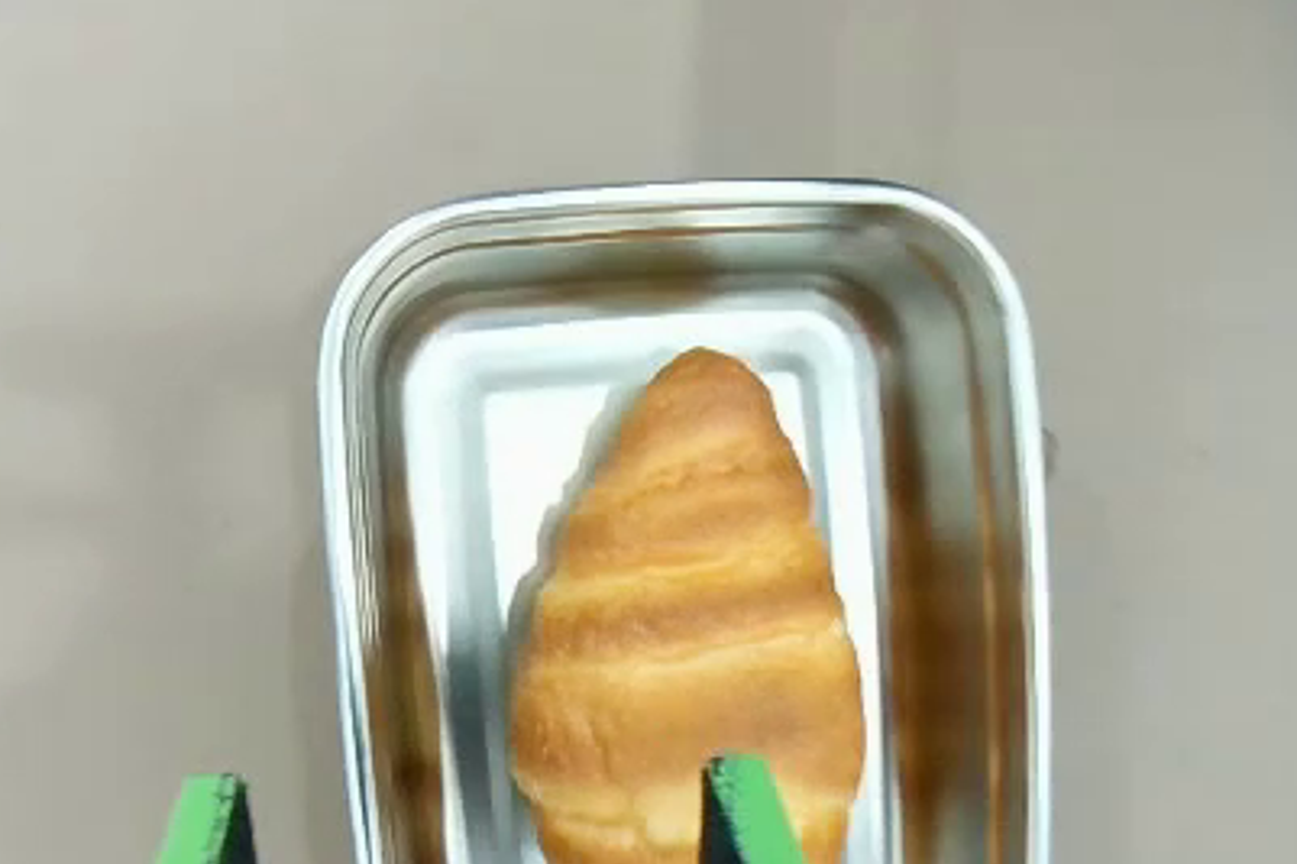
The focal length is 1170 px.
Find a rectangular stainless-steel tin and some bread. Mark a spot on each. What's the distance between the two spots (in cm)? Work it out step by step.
Rectangular stainless-steel tin: at (496, 328), depth ≈ 24.9 cm
Bread: at (684, 642), depth ≈ 20.6 cm
Offset in the image plane ≈ 7.1 cm
Depth offset = 24.9 - 20.6 = 4.3 cm
Straight-line distance = √(offset in the image plane² + depth offset²) = √(7.1² + 4.3²) = 8.3 cm
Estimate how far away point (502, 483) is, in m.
0.251
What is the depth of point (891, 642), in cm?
24.8
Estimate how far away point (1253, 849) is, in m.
0.264
